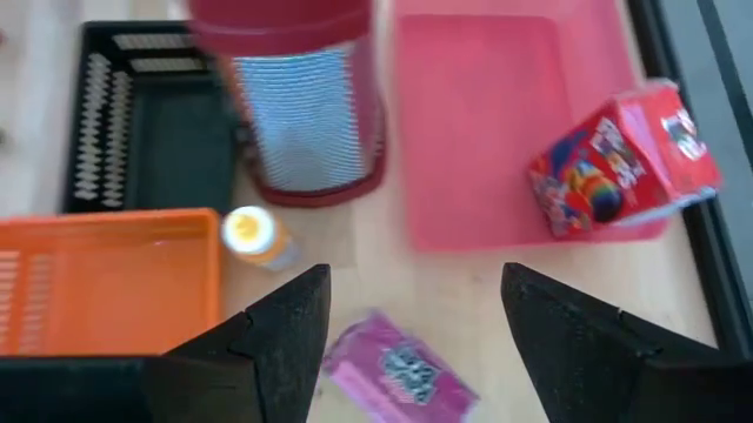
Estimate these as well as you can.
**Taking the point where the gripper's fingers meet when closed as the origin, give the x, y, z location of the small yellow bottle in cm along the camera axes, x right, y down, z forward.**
-8.2, -0.5, 11.2

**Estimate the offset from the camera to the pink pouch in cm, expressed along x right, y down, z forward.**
0.7, 7.9, 18.9

